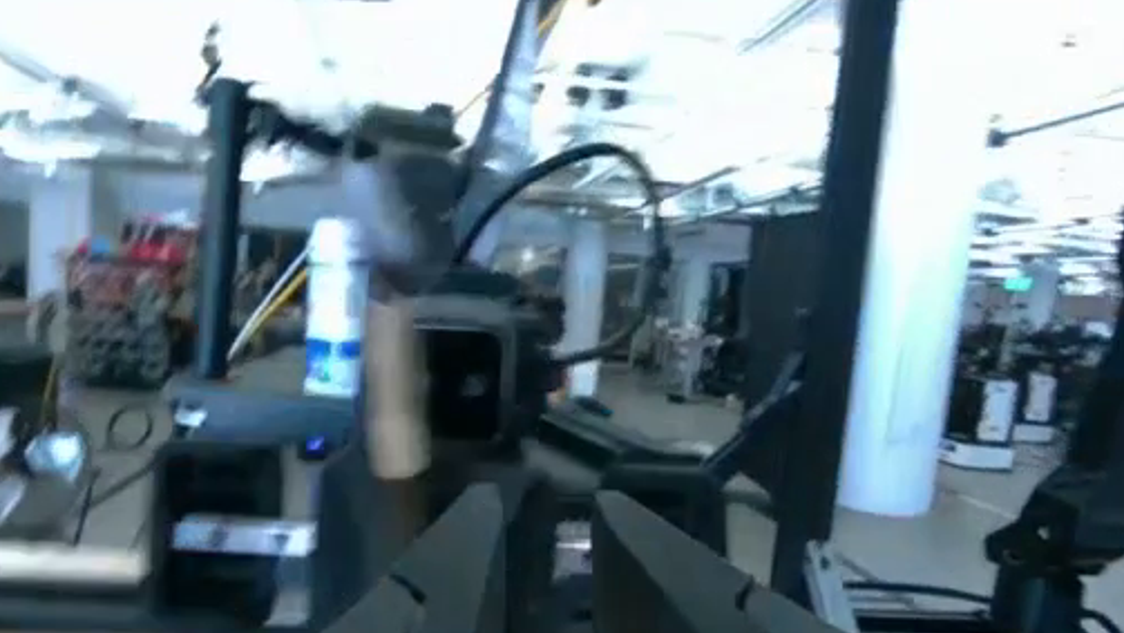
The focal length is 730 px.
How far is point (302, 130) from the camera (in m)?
0.945
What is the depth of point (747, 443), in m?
0.577
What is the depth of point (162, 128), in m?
4.573
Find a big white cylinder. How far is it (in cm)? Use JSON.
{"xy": [334, 249], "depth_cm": 86.5}
